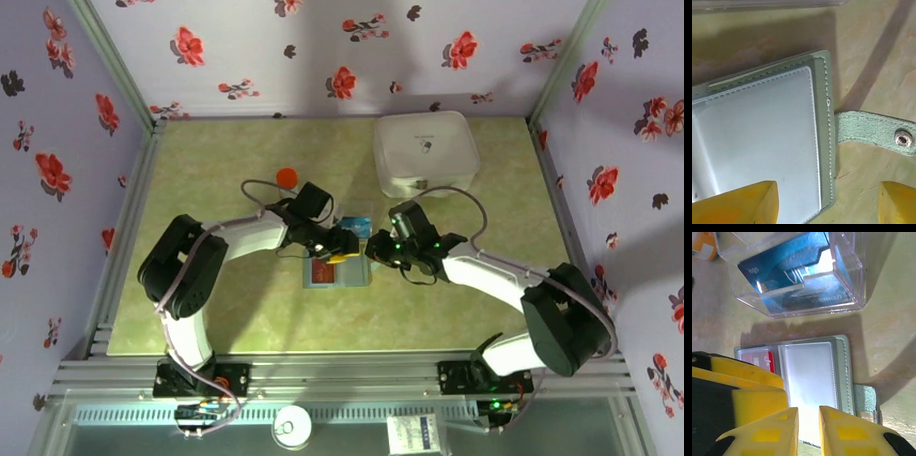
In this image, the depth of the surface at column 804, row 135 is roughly thirteen centimetres.
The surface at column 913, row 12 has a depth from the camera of sixteen centimetres.
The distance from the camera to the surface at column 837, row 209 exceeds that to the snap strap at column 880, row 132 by five centimetres.
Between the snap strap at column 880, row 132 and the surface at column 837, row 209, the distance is eight centimetres.
